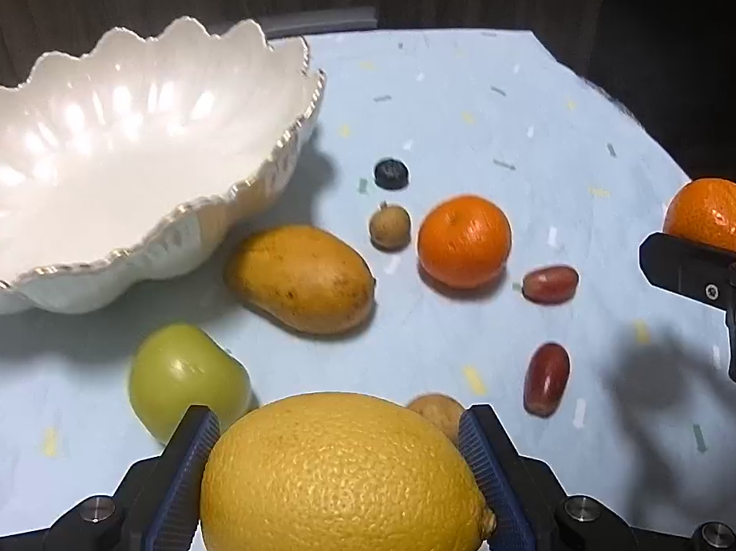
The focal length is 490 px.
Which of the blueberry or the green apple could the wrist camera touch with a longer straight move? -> The blueberry
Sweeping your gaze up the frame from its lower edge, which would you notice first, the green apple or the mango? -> The green apple
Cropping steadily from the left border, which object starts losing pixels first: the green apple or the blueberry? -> The green apple
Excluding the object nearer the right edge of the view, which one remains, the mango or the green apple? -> The green apple
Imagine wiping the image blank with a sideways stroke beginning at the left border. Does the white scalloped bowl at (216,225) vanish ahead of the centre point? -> Yes
